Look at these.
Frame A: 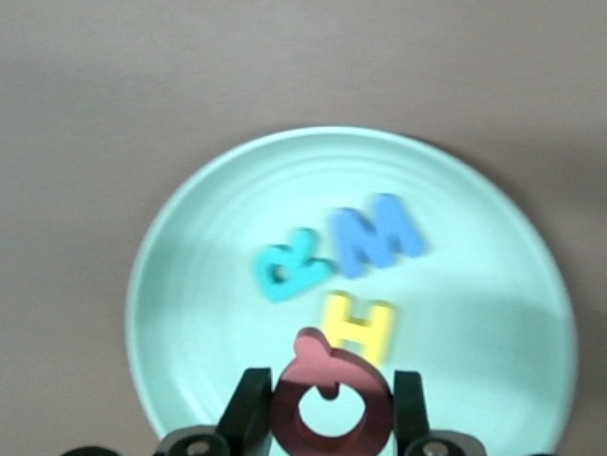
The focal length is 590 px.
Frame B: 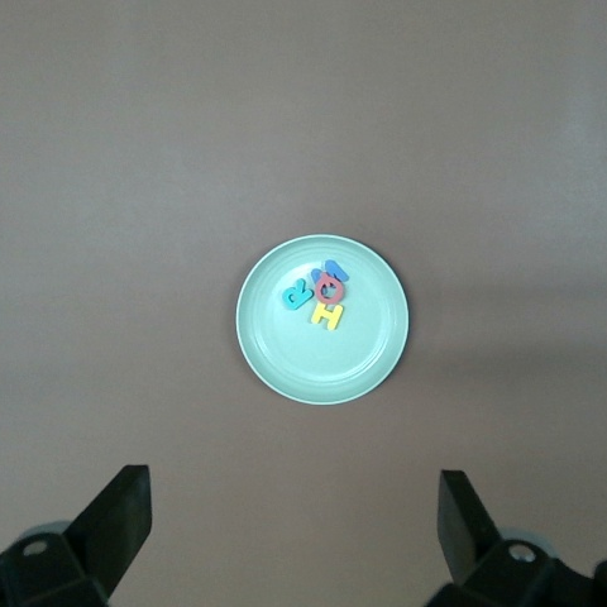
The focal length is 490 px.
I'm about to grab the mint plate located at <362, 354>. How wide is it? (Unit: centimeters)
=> 20.1 cm
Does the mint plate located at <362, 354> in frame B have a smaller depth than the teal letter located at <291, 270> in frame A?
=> No
